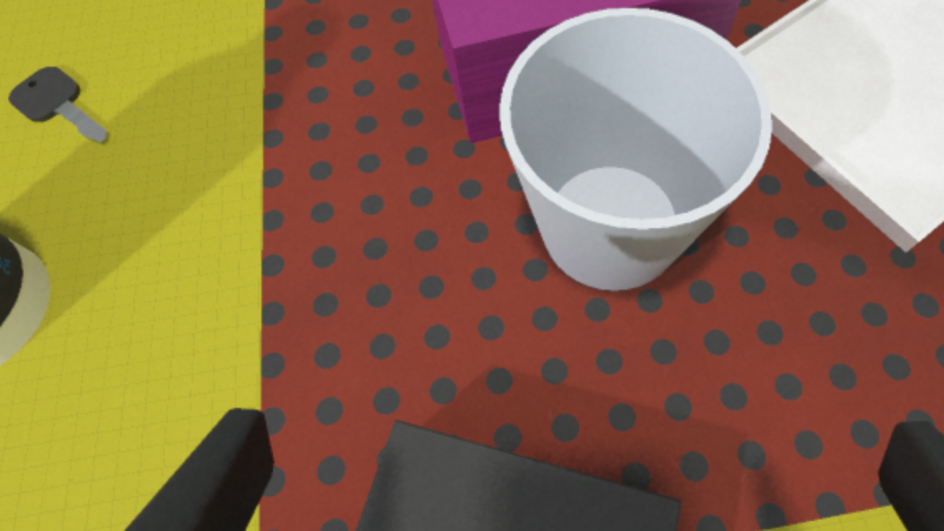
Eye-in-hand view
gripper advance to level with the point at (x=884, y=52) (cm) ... 22.6
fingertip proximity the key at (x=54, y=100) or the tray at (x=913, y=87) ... tray
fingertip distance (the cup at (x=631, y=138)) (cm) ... 17.0
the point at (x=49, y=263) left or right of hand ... left
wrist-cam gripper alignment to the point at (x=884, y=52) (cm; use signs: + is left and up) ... [-15.7, 2.6]
